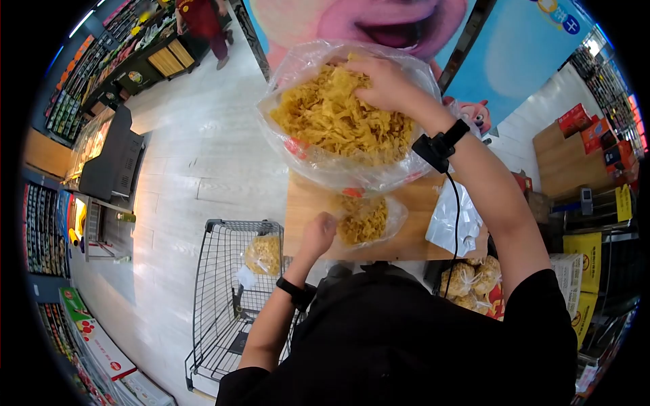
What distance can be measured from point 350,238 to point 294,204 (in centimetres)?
23.4

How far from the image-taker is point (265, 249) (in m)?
0.877

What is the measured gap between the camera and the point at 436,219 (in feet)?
2.298

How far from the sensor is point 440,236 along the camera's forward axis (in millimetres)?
691

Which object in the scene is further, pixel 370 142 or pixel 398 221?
pixel 398 221

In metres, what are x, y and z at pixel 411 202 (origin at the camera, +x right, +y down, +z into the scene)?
(0.276, -0.009, 0.726)

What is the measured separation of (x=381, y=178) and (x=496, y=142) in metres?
2.276

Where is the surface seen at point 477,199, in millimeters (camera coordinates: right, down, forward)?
(216, -9, 263)

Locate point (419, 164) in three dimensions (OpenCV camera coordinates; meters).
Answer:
(0.156, -0.076, 0.363)

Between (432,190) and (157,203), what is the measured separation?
97.60 inches

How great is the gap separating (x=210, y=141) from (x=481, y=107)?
6.805 feet

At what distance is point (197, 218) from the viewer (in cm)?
151.9

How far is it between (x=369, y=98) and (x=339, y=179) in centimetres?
14.5

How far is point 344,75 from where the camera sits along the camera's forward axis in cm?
28.8

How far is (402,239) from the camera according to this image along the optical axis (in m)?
0.722

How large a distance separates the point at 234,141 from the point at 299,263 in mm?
1579

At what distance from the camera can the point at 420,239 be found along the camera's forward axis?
0.713m

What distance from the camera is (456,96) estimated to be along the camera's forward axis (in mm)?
517

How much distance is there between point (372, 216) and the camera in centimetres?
66.4
